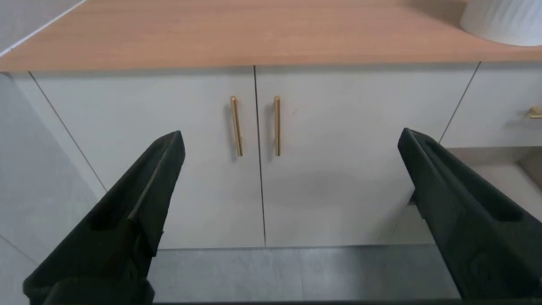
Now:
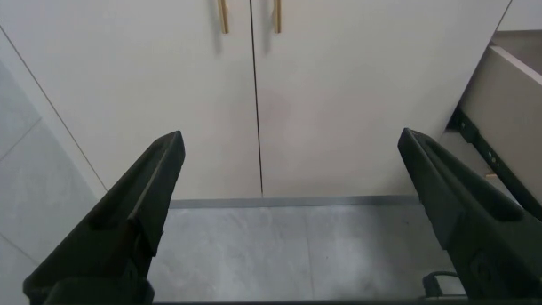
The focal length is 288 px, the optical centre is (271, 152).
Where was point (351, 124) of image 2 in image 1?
[334, 201]
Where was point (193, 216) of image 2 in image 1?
[207, 257]
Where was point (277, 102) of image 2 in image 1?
[277, 189]
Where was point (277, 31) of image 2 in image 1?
[277, 154]
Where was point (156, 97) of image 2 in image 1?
[186, 187]
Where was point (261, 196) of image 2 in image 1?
[264, 245]
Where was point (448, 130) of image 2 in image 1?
[410, 204]
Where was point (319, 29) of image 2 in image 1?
[308, 150]
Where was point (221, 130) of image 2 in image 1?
[234, 205]
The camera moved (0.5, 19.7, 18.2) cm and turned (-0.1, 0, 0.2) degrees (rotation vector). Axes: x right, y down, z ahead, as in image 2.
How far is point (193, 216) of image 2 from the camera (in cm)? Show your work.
Same point in image 1: (207, 257)
Lens distortion: small
Corrected for the turn = (207, 257) rotated by (0.1, 0, -0.2) degrees = (207, 257)
Disparity in y = 257 - 216 = 41 px
Pixels from centre = 257 - 152 = 105 px
Depth = (focal length × move down - pixels from centre × move ahead) / disparity = (288 × 19.7 - 105 × 18.2) / 41 = (5673.6 - 1911) / 41 = 3762.6 / 41 = 91.8 cm
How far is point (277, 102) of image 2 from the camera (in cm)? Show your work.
Same point in image 1: (277, 189)
Lens distortion: small
Corrected for the turn = (277, 189) rotated by (0.1, 0, -0.2) degrees = (277, 188)
Disparity in y = 188 - 102 = 86 px
Pixels from centre = 188 - 152 = 36 px
Depth = (focal length × move down - pixels from centre × move ahead) / disparity = (288 × 19.7 - 36 × 18.2) / 86 = (5673.6 - 655.2) / 86 = 5018.4 / 86 = 58.4 cm
